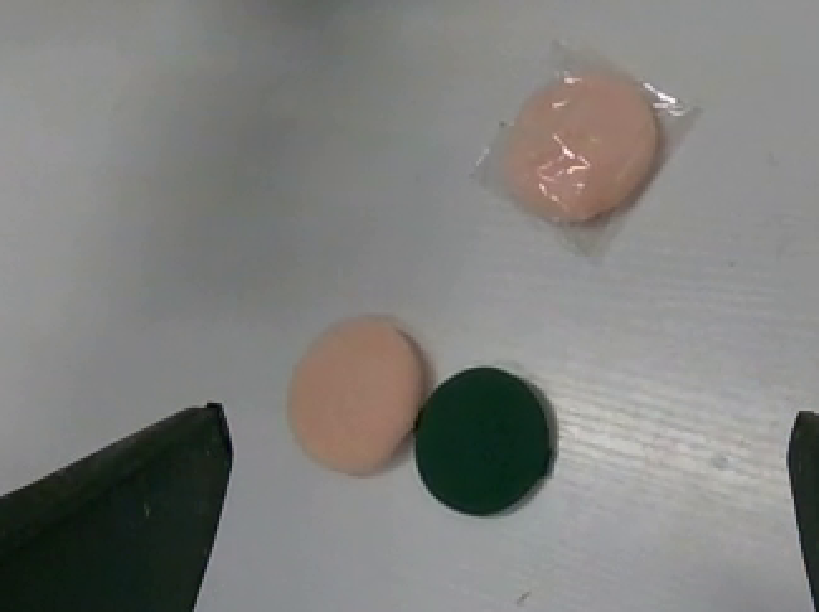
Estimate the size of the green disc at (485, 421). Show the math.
Physical size ≈ 5.2 cm
Edge pixels: (485, 368), (485, 515)
Size in the image = 515 − 368 = 147 px
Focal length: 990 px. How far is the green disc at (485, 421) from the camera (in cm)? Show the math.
Depth = focal length × physical size / size in the image = 990 × 5.2 / 147 = 35.0 cm
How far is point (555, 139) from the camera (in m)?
0.37
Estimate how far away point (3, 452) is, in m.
0.45
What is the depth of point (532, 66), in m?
0.39
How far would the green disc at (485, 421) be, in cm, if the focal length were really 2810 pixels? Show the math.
Depth = focal length × physical size / size in the image = 2810 × 5.2 / 147 = 99.4 cm
